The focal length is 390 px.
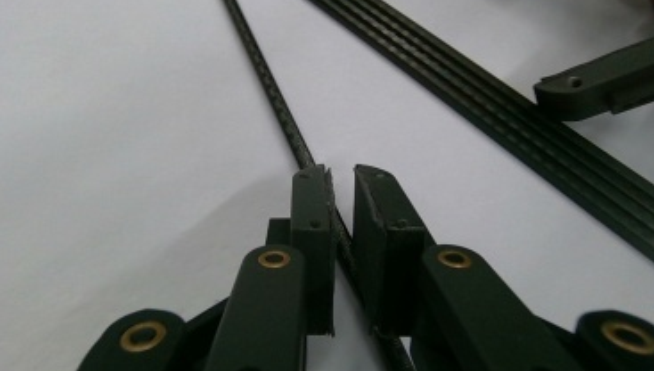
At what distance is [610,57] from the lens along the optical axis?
0.12 m

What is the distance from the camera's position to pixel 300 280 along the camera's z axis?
0.203 ft

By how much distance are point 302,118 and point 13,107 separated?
8.8cm

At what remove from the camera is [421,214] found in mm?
119

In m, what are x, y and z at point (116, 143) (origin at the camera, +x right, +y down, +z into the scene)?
(-0.063, -0.012, 0.111)

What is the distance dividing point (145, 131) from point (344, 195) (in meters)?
0.06

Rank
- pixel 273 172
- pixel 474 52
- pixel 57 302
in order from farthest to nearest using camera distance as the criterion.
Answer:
1. pixel 474 52
2. pixel 273 172
3. pixel 57 302

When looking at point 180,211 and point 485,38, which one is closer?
point 180,211

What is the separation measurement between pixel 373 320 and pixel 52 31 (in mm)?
136

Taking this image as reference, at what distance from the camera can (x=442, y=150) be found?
130 millimetres

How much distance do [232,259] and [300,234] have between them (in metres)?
0.04

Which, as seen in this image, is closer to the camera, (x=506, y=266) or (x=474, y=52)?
(x=506, y=266)

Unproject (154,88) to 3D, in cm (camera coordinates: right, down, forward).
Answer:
(-5.6, -3.1, 12.0)

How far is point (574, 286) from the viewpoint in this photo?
0.12 meters

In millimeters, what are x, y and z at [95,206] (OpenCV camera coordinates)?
(-64, 6, 102)

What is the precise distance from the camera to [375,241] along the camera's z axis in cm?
7.9

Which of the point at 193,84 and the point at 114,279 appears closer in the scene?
the point at 114,279

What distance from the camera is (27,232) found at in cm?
9.6

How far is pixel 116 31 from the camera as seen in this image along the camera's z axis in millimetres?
127

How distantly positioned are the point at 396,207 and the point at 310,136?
0.05 m

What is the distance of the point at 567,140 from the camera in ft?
0.45

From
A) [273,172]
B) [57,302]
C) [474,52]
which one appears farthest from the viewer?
[474,52]

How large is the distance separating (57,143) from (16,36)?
0.149 ft
